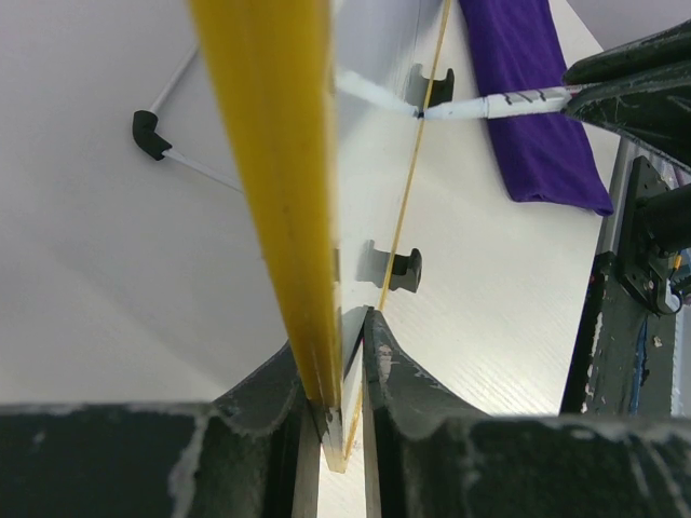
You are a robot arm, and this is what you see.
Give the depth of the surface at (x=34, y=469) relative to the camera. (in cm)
approx. 3.1 centimeters
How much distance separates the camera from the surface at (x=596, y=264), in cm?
approx. 43.3 centimeters
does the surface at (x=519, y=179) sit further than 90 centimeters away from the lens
no
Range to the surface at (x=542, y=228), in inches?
approx. 15.6 inches
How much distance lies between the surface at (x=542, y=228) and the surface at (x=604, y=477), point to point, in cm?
approx. 39.8 centimeters
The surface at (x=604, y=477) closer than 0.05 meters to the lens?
yes
